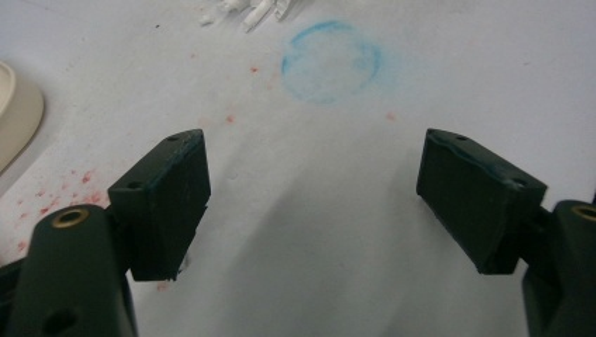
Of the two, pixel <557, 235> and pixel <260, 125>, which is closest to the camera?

pixel <557, 235>

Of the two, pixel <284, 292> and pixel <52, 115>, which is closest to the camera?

pixel <284, 292>

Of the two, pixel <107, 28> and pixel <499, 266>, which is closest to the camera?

pixel <499, 266>

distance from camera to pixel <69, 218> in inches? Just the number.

2.8

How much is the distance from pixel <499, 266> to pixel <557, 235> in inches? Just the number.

0.6

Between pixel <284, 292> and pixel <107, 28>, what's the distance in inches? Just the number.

8.2

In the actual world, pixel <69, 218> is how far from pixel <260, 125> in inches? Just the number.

3.2

